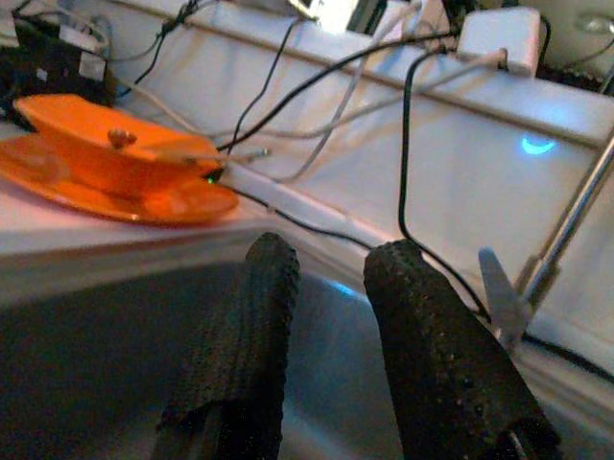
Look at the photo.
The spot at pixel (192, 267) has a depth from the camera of 31.1 centimeters.
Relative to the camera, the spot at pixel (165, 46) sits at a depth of 59.5 centimeters.
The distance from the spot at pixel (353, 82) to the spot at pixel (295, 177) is 14.4 centimeters.
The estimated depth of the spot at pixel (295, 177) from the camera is 50.4 centimeters.
